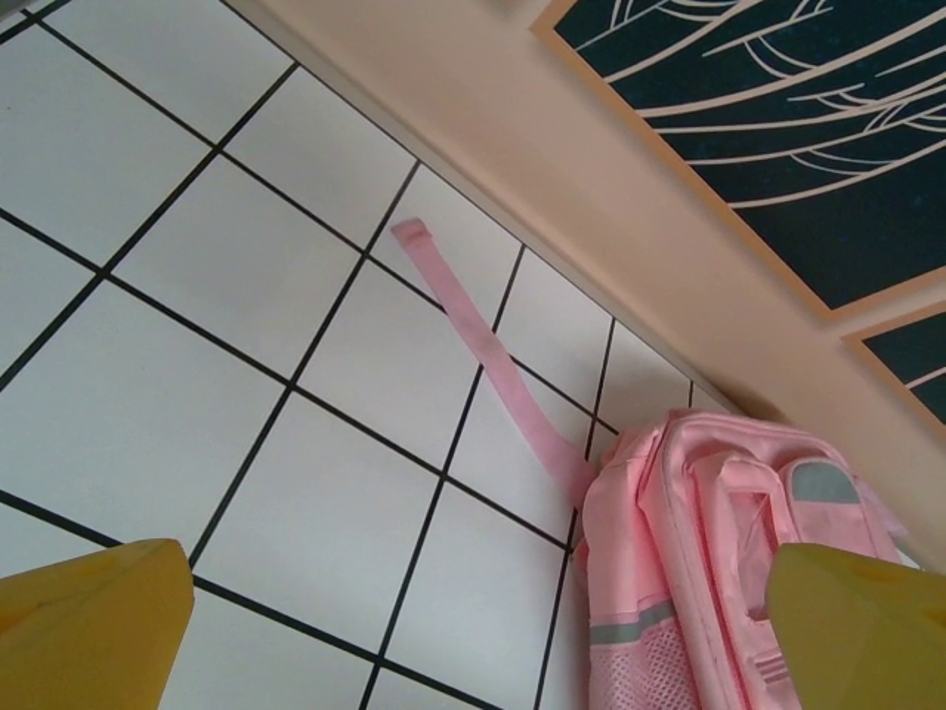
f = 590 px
Input: If something struck the grey reflective strip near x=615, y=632 on its right as seen in the photo, would the grey reflective strip move toward the edge or the middle of the frame?
Output: the middle
Input: If the robot grabbed at the view's centre and missed the grey reflective strip, which way should the next attempt move, left or right?
Output: right
